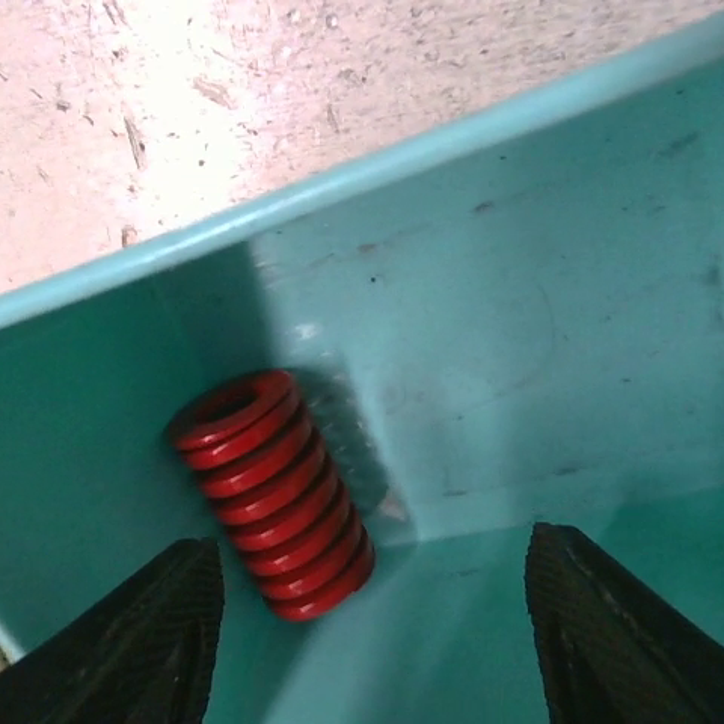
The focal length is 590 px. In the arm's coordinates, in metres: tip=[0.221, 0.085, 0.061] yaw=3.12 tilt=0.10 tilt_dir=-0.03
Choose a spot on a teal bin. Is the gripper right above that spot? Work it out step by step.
Teal bin: at (561, 309)
Going straight down, the gripper lands at: (386, 405)
Offset right in the image ~ 0.036 m
Offset up in the image ~ 0.026 m
Image right, in the arm's axes = (cos(yaw), sin(yaw)) = (cos(3.12), sin(3.12)) = (-1.000, 0.022)
Image up, in the arm's axes = (-sin(yaw), cos(yaw)) = (-0.022, -1.000)
Move = offset right * image right + offset up * image up = 0.036 * (-1.000, 0.022) + 0.026 * (-0.022, -1.000) = (-0.037, -0.025) m
Goal = tip + move = (0.221, 0.085) + (-0.037, -0.025) = (0.184, 0.060) m
Length of the move = sqrt((-0.037)**2 + (-0.025)**2) = 0.045 m
Lined up (within 0.02 m)? 0.045 >= 0.02, so no
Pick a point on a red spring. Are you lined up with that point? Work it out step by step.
Red spring: at (249, 438)
Going straight down, the gripper lands at: (386, 405)
Offset right in the image ~ -0.028 m
Offset up in the image ~ 0.001 m
Image right, in the arm's axes = (cos(yaw), sin(yaw)) = (cos(3.12), sin(3.12)) = (-1.000, 0.022)
Image up, in the arm's axes = (-sin(yaw), cos(yaw)) = (-0.022, -1.000)
Move = offset right * image right + offset up * image up = -0.028 * (-1.000, 0.022) + 0.001 * (-0.022, -1.000) = (0.028, -0.002) m
Goal = tip + move = (0.221, 0.085) + (0.028, -0.002) = (0.249, 0.083) m
Length of the move = sqrt(0.028**2 + (-0.002)**2) = 0.028 m
Lined up (within 0.02 m)? 0.028 >= 0.02, so no
